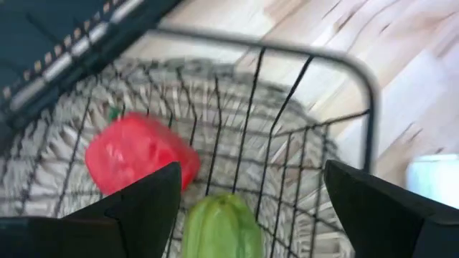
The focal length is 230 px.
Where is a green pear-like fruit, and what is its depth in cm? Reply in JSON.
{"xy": [219, 228], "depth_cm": 16.8}
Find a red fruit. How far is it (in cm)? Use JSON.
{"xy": [136, 151], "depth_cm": 16.5}
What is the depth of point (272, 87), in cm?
24.9
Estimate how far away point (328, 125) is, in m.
0.241
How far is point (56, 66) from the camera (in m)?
0.247
